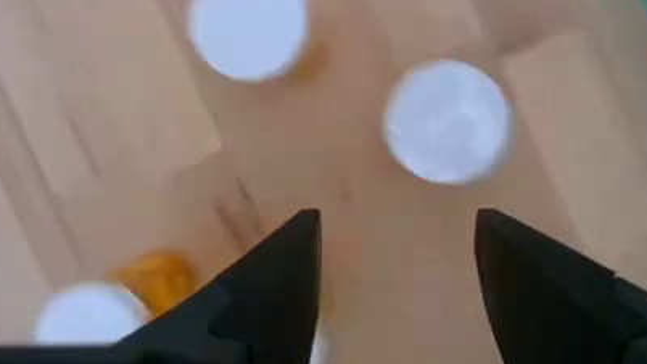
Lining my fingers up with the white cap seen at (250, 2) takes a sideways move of 2 in to the left.
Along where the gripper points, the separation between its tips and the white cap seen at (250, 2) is 4 in.
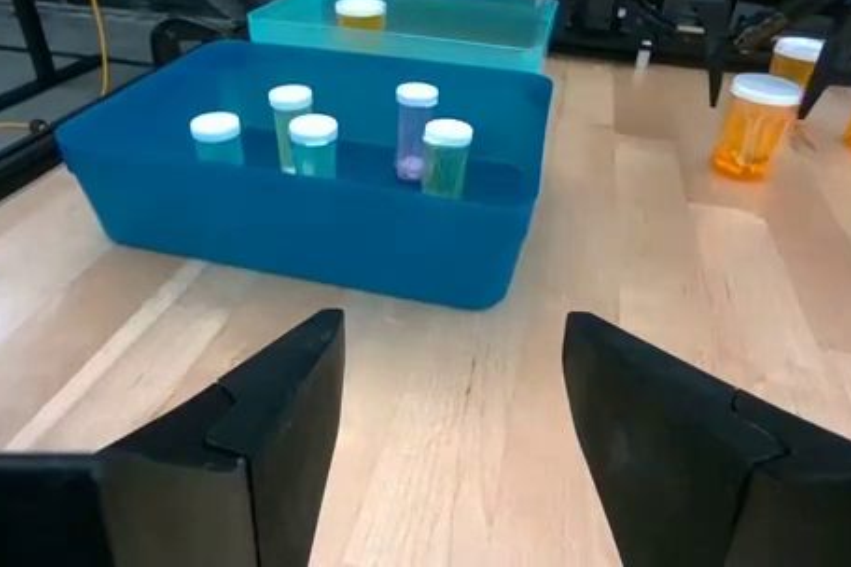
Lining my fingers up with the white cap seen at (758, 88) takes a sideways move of 9 in to the right.
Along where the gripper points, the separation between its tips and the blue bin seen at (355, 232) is 7 in.
